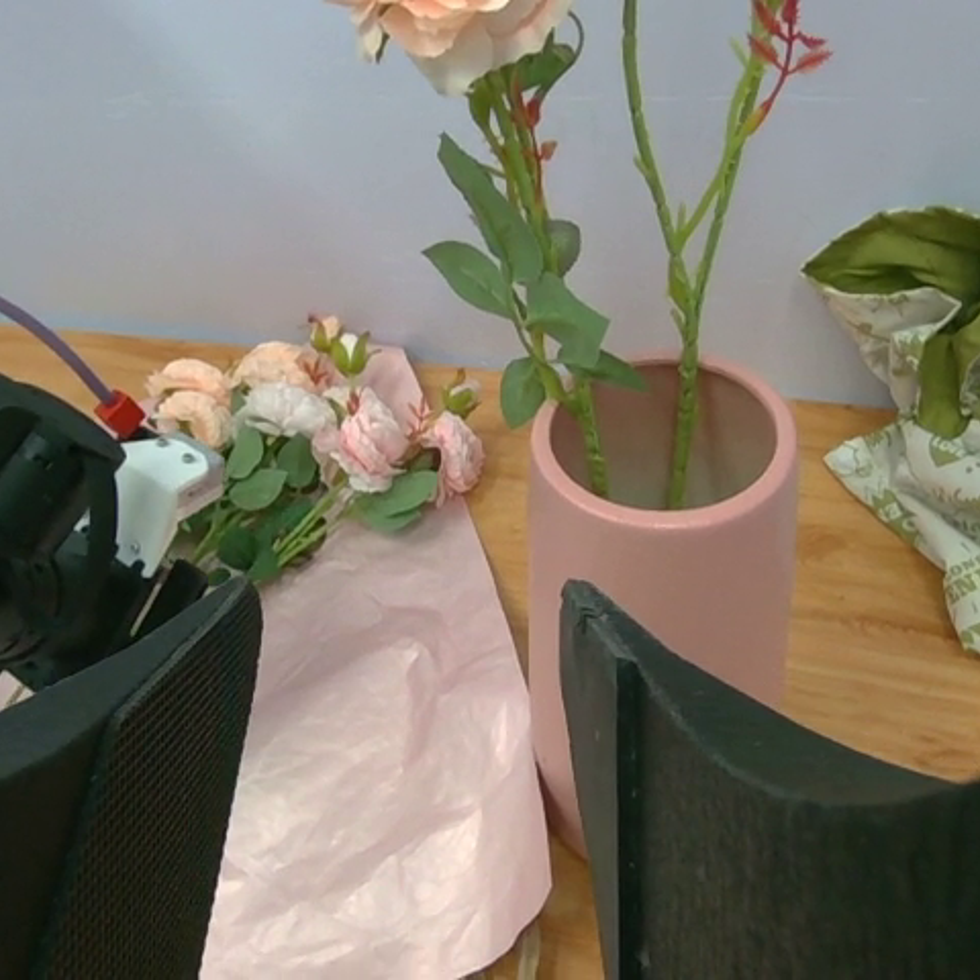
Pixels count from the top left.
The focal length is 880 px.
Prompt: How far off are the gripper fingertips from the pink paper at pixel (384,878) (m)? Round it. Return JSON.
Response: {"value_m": 0.38}

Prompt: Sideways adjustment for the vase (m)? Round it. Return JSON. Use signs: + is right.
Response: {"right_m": 0.08}

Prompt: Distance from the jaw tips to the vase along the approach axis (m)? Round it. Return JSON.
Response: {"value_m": 0.08}

